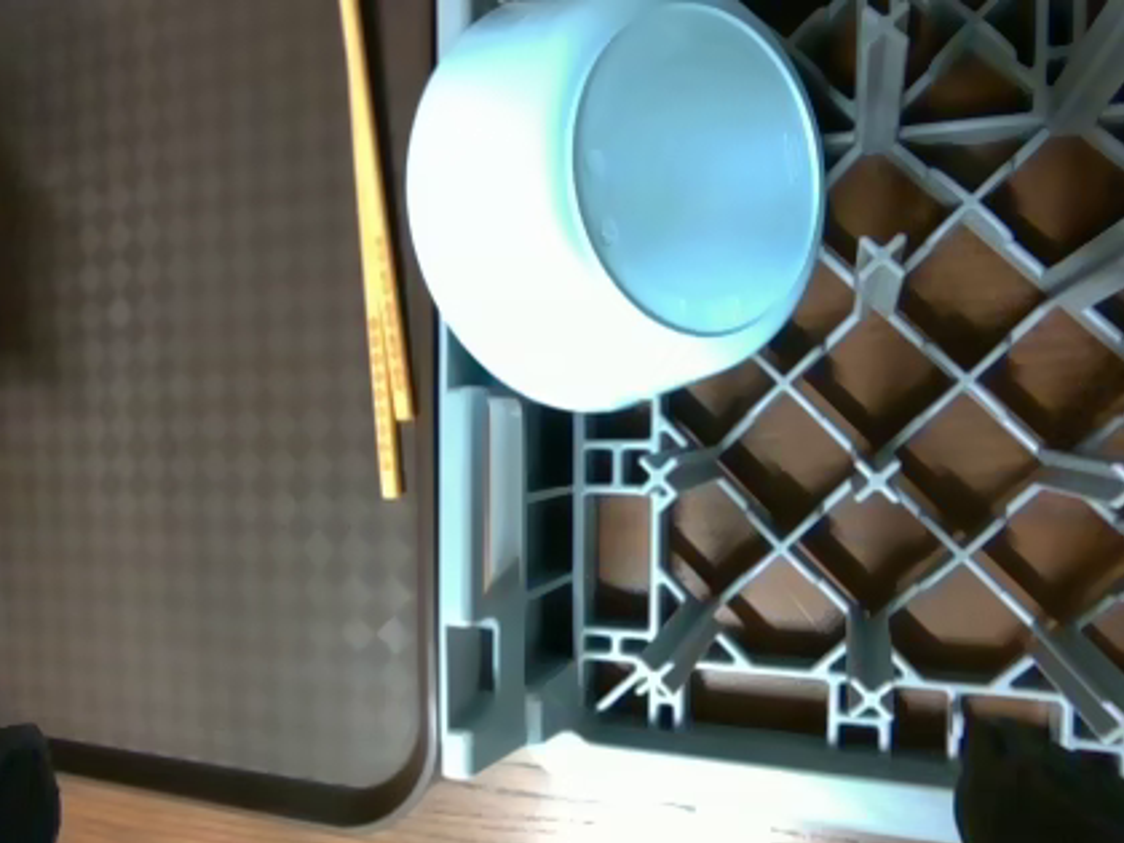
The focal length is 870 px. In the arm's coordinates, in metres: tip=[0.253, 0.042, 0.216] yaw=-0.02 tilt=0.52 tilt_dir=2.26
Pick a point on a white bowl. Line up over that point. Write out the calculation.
White bowl: pixel (616, 145)
Where the gripper would land: (745, 554)
Offset right in the image ≈ -0.017 m
Offset up in the image ≈ 0.107 m
Image right, in the arm's axes = (cos(yaw), sin(yaw)) = (cos(-0.02), sin(-0.02)) = (1.000, -0.020)
Image up, in the arm's axes = (-sin(yaw), cos(yaw)) = (0.020, 1.000)
Move = offset right * image right + offset up * image up = -0.017 * (1.000, -0.020) + 0.107 * (0.020, 1.000) = (-0.015, 0.107) m
Goal = tip + move = (0.253, 0.042) + (-0.015, 0.107) = (0.238, 0.149) m
Length of the move = sqrt((-0.015)^2 + 0.107^2) = 0.108 m
Lined up already (within 0.02 m)? 0.108 >= 0.02, so no
